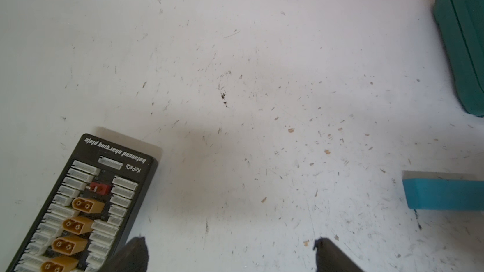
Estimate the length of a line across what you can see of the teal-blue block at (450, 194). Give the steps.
Physical size ≈ 3.0 cm
Endpoints: (450, 210), (451, 180)
Size in pixels = sqrt((451 - 450)^2 + (210 - 180)^2) = 30 px
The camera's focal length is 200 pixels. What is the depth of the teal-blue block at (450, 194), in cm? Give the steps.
Distance from the camera = focal length * physical size / size in pixels = 200 * 3.0 / 30 = 20.0 cm
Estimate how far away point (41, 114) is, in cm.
19.8
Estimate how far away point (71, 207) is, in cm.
16.6
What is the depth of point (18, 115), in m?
0.20
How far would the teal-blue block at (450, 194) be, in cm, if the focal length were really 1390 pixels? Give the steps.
Distance from the camera = focal length * physical size / size in pixels = 1390 * 3.0 / 30 = 139.0 cm
